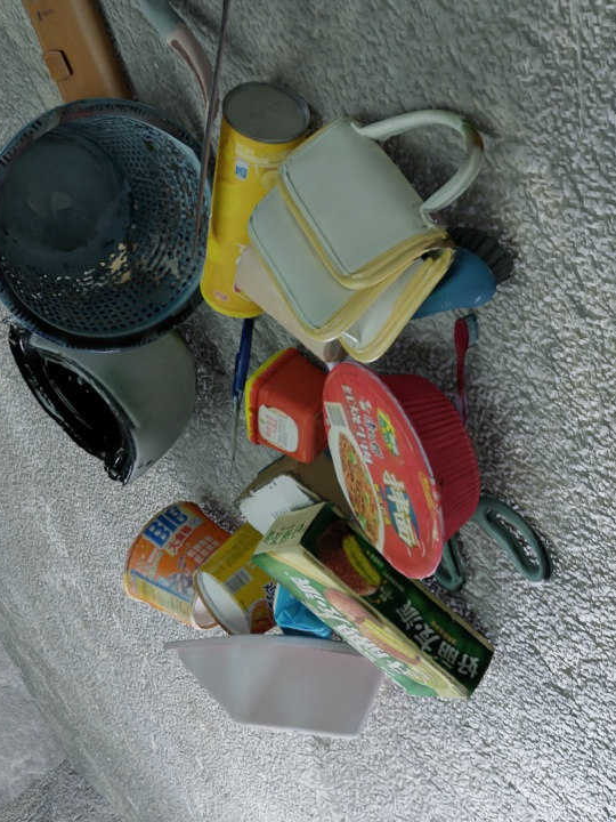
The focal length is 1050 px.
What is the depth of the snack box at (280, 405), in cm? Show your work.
Edge pixels: (292, 347), (292, 457)
Real size across the line of sight ≈ 10.7 cm
Size in the image = 457 - 347 = 110 px
Depth = focal length · real size / size in the image = 1050 · 10.7 / 110 = 102.1 cm
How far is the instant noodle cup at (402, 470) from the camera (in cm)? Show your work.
Edge pixels: (343, 362), (434, 574)
Real size across the line of sight ≈ 19.5 cm
Size in the image = √((434 - 343)² + (574 - 362)²) = 231 px
Depth = focal length · real size / size in the image = 1050 · 19.5 / 231 = 88.6 cm
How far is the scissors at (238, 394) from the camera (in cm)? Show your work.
Edge pixels: (253, 319), (232, 471)
Real size across the line of sight ≈ 15.4 cm
Size in the image = √((253 - 232)² + (471 - 319)²) = 153 px
Depth = focal length · real size / size in the image = 1050 · 15.4 / 153 = 105.7 cm
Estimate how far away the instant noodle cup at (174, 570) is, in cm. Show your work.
Edge pixels: (190, 501), (173, 617)
Real size across the line of sight ≈ 15.4 cm
Size in the image = √((190 - 173)² + (617 - 501)²) = 117 px
Depth = focal length · real size / size in the image = 1050 · 15.4 / 117 = 138.2 cm
